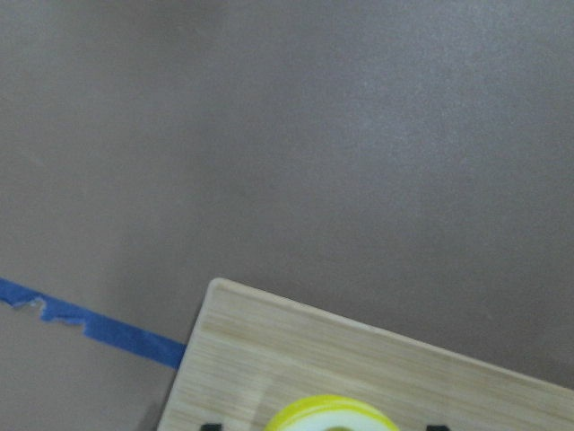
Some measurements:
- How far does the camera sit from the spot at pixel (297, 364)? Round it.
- 6 in.
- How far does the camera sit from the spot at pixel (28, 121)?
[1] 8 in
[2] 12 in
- [1] 8 in
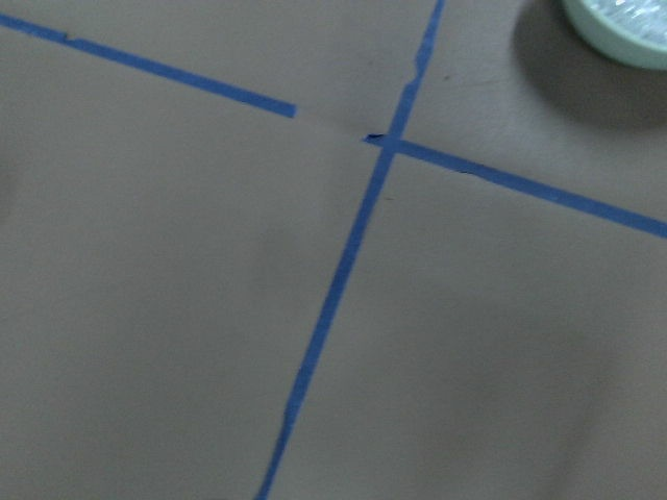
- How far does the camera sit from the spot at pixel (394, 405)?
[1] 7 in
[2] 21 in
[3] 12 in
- [3] 12 in
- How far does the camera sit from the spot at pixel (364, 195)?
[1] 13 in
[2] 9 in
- [1] 13 in
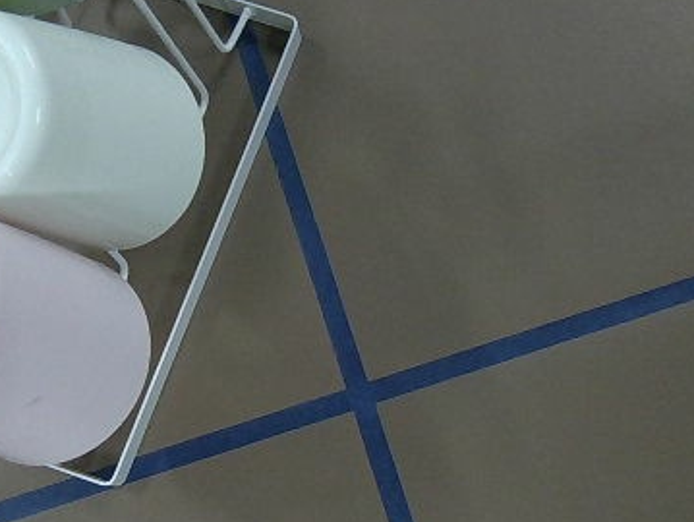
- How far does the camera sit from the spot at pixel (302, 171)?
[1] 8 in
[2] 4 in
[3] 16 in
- [3] 16 in
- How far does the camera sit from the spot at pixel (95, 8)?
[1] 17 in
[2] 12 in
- [1] 17 in
